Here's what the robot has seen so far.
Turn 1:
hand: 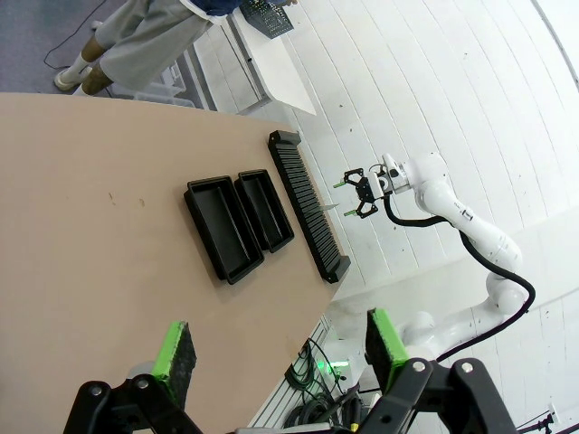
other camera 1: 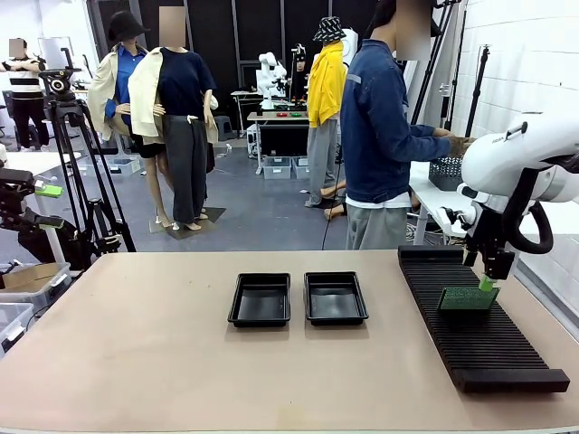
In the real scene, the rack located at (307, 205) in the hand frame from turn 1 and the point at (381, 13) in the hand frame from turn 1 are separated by 169.8 cm, point to point.
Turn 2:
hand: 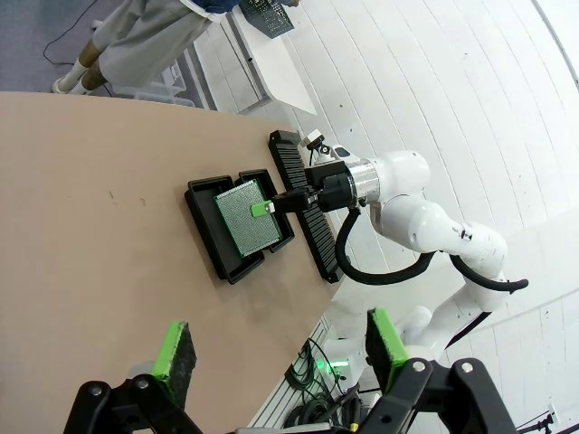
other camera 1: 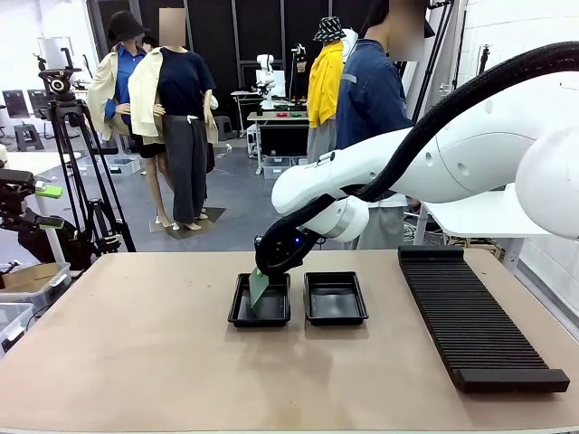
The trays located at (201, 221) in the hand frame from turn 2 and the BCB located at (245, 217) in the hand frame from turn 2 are 8.2 cm apart.
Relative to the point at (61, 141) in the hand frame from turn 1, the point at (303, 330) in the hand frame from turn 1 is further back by 39.6 cm.
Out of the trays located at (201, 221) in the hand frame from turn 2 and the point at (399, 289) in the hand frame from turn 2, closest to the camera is the trays located at (201, 221) in the hand frame from turn 2.
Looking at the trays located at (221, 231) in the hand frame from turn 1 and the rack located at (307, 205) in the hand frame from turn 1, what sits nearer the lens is the trays.
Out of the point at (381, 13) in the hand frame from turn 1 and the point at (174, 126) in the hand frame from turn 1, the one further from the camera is the point at (381, 13) in the hand frame from turn 1.
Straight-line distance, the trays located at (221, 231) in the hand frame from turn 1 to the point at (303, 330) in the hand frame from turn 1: 32.3 cm.
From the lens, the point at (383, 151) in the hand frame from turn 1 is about 203.7 cm away.
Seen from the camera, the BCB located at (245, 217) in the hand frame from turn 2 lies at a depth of 59.0 cm.
